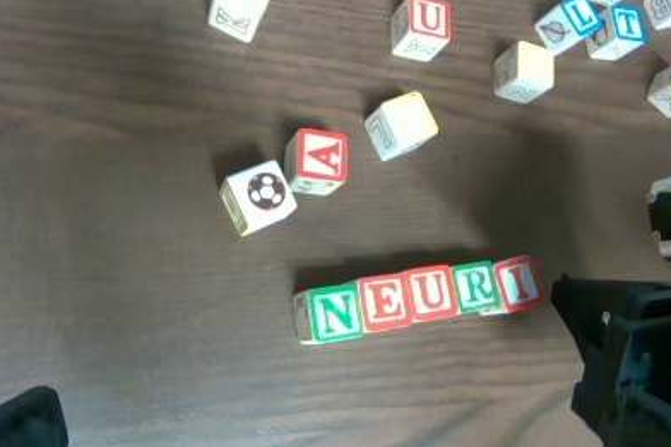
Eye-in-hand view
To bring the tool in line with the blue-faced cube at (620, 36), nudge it right.
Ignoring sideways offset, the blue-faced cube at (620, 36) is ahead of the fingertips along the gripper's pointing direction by 0.38m.
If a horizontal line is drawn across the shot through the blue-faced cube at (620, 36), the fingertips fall below it.
